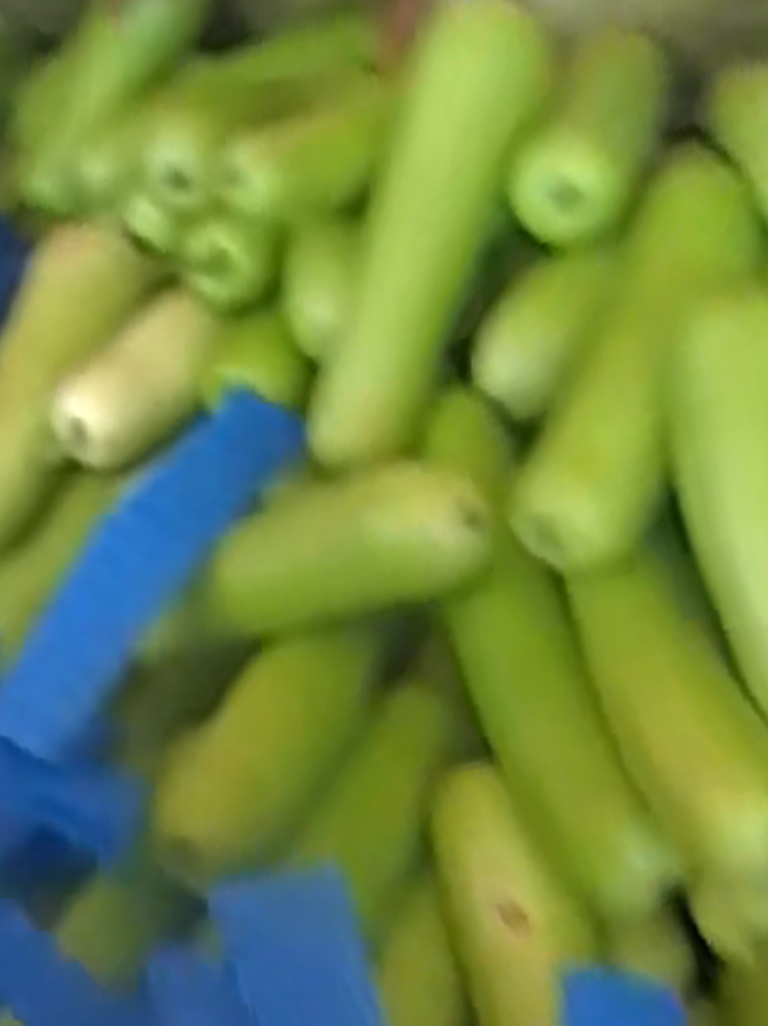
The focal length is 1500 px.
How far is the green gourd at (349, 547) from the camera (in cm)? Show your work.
Opposite edges: (206, 578), (493, 510)
Physical size ~ 14.1 cm
Size in pixels = sqrt((493 - 206)**2 + (578 - 510)**2) = 295 px
Distance = focal length * physical size / size in pixels = 1500 * 14.1 / 295 = 71.7 cm
